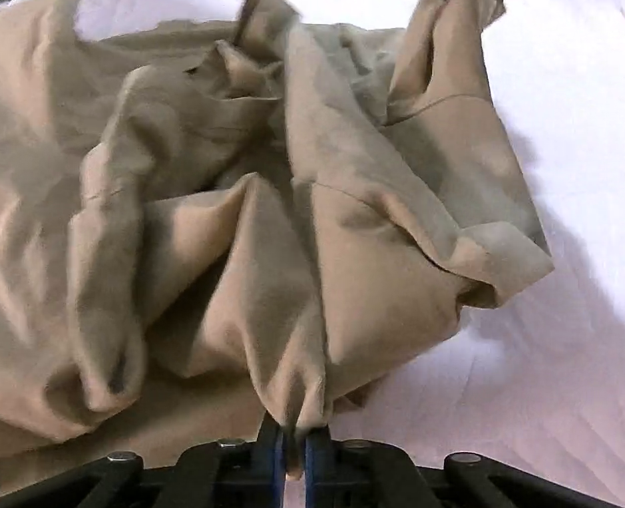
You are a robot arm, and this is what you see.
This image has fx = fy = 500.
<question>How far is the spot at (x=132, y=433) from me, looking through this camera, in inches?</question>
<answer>6.5 in</answer>
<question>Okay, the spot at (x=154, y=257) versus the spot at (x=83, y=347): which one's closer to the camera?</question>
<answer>the spot at (x=83, y=347)</answer>
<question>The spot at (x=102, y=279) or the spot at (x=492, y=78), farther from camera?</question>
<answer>the spot at (x=492, y=78)</answer>
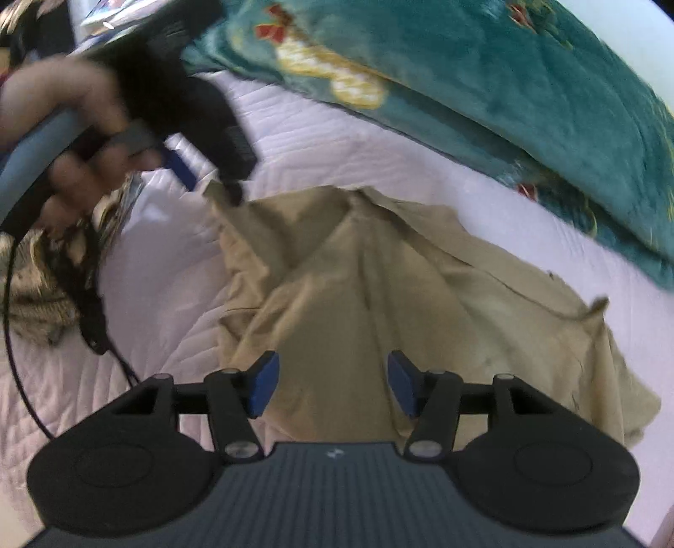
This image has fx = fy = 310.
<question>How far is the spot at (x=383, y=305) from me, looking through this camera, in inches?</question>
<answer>11.4 in</answer>
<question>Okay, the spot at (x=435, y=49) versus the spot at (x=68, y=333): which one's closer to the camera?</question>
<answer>the spot at (x=68, y=333)</answer>
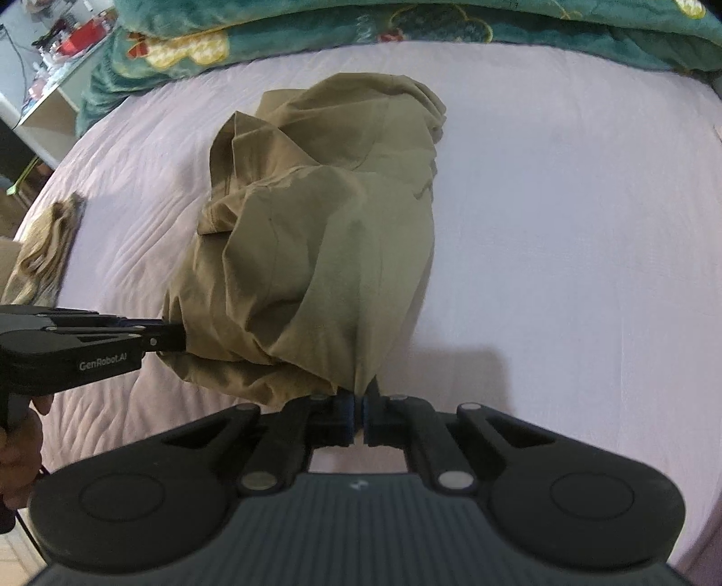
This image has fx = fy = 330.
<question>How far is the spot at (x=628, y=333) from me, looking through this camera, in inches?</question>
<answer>7.5 in</answer>
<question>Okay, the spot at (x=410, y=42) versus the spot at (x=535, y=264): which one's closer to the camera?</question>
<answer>the spot at (x=535, y=264)</answer>
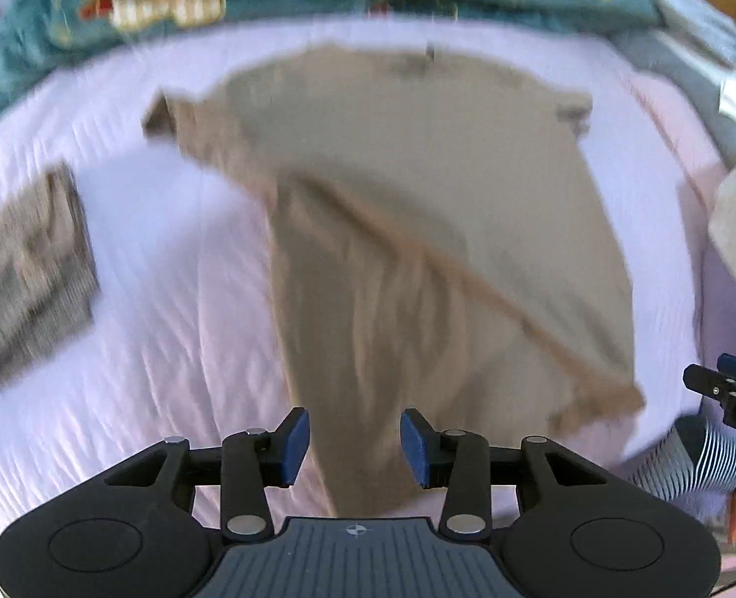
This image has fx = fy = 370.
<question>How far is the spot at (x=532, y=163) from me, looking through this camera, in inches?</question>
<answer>17.4 in</answer>
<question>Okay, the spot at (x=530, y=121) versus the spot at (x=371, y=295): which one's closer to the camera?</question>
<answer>the spot at (x=371, y=295)</answer>
